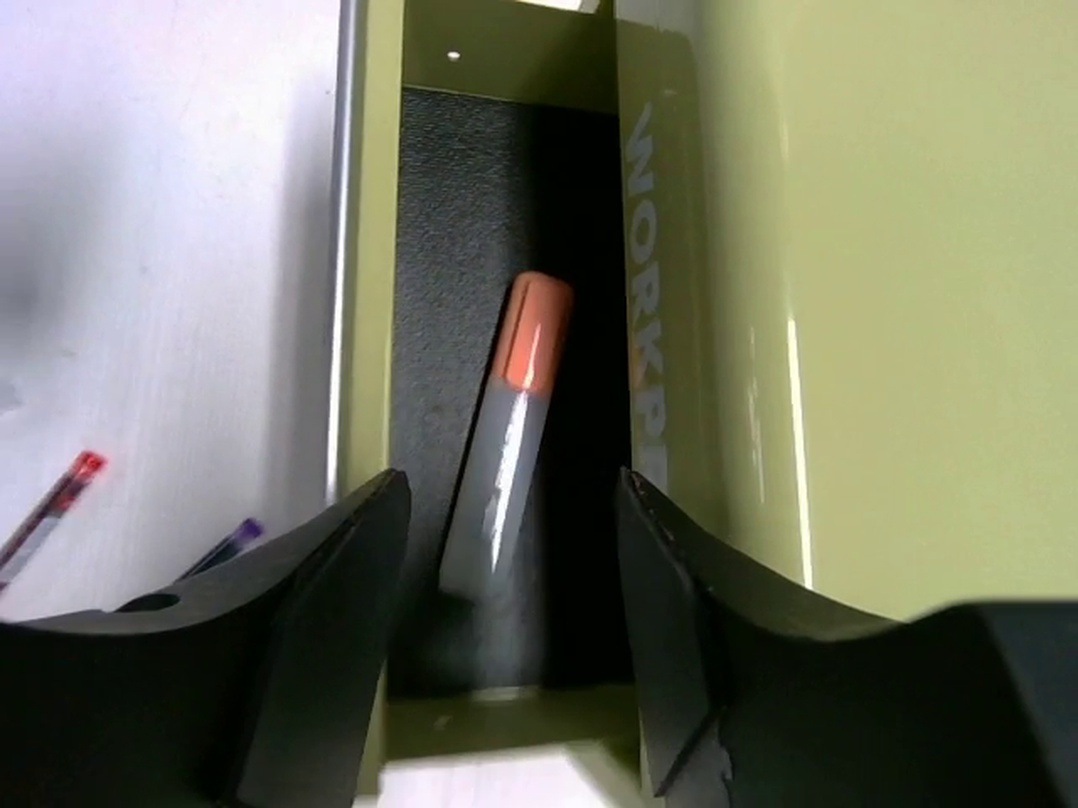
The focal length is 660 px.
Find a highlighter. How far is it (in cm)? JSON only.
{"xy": [499, 467], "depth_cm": 23.6}
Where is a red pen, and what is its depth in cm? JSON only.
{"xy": [31, 534], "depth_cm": 26.3}
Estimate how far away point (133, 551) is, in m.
0.279
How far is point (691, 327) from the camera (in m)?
0.158
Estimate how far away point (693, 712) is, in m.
0.083
